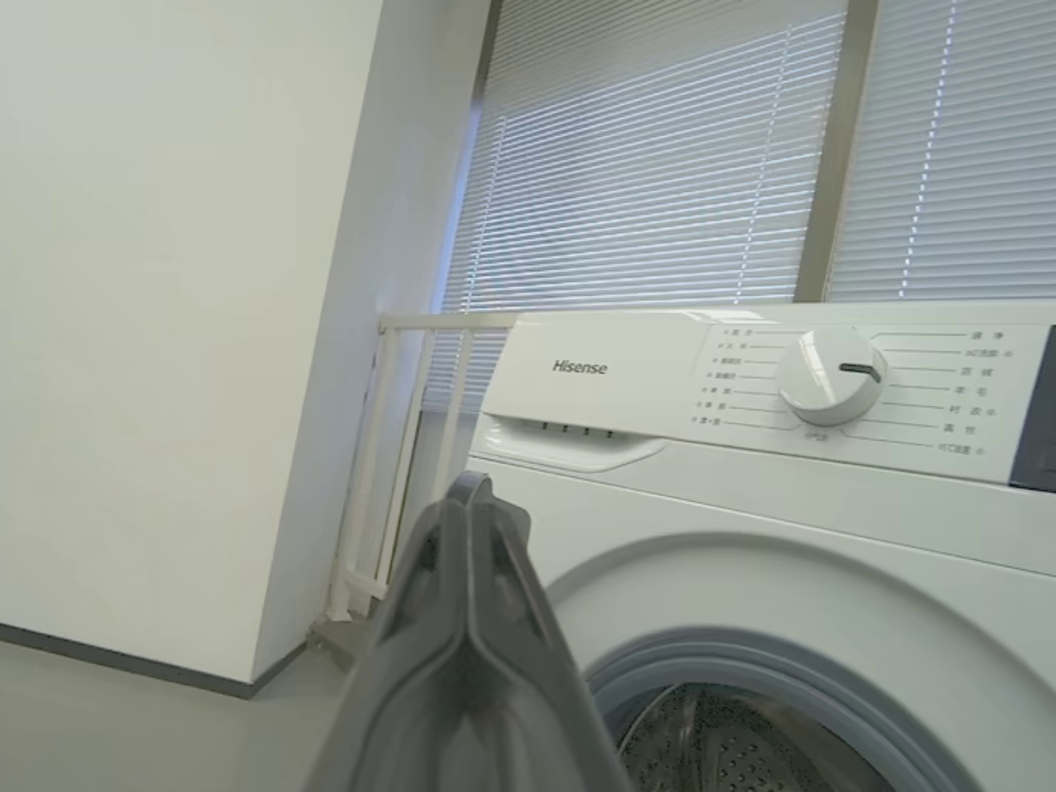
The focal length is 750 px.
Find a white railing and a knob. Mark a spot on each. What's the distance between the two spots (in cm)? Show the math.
White railing: pixel (371, 528), depth ≈ 179.5 cm
Knob: pixel (832, 373), depth ≈ 39.5 cm
Offset in the image plane ≈ 49.5 cm
Depth offset = 179.5 − 39.5 = 140.0 cm
Distance = √(offset in the image plane² + depth offset²) = √(49.5² + 140.0²) = 148.5 cm
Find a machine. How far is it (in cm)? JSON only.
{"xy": [974, 551], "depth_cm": 33.7}
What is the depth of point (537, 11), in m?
1.805
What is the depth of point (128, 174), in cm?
155.1
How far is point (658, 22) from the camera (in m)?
1.552
